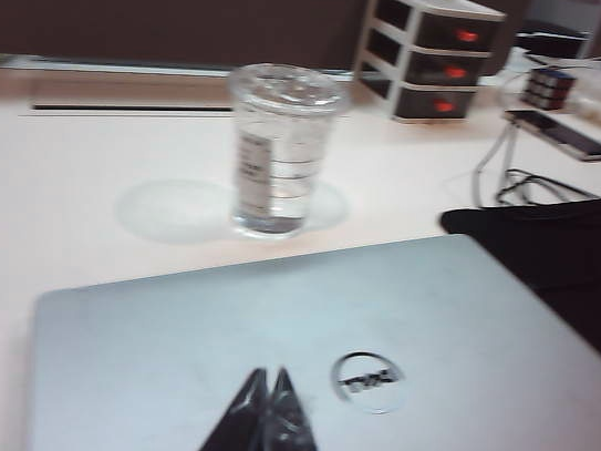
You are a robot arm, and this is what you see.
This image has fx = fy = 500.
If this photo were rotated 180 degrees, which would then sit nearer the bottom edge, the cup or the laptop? the cup
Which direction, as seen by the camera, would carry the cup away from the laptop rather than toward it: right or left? right
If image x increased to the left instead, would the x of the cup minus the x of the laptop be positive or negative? negative
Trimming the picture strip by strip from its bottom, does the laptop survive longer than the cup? no
